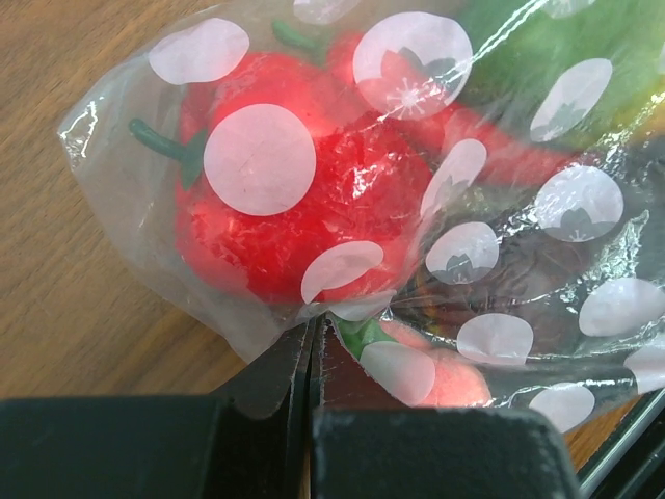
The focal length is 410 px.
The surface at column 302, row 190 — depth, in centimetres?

The surface at column 302, row 190 is at a depth of 10.7 centimetres.

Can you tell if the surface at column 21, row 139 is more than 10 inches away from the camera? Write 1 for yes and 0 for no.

0

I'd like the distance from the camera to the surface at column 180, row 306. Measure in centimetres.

The surface at column 180, row 306 appears at a camera distance of 16.5 centimetres.

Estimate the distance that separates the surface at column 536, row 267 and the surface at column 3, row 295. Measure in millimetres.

Going straight from the surface at column 536, row 267 to the surface at column 3, row 295 covers 197 millimetres.

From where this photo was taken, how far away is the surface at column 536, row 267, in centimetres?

From where the picture was taken, the surface at column 536, row 267 is about 14.5 centimetres away.

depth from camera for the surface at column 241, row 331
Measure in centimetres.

In this image, the depth of the surface at column 241, row 331 is roughly 14.4 centimetres.

